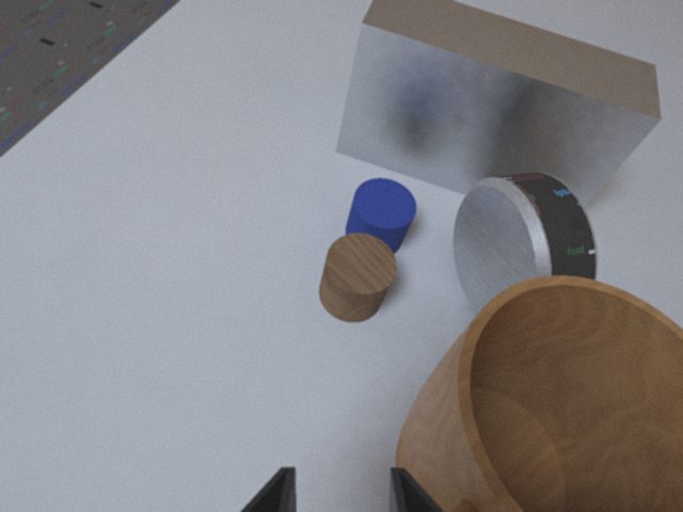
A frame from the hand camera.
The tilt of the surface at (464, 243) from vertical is 0°.
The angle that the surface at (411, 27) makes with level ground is 0°.
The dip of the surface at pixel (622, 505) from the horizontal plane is 86°.
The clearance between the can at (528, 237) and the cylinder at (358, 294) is 2 inches.
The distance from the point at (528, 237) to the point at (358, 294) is 3 inches.
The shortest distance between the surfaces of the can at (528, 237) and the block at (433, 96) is 1 inch.
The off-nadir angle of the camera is 34°.
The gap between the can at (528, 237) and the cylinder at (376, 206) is 1 inch.
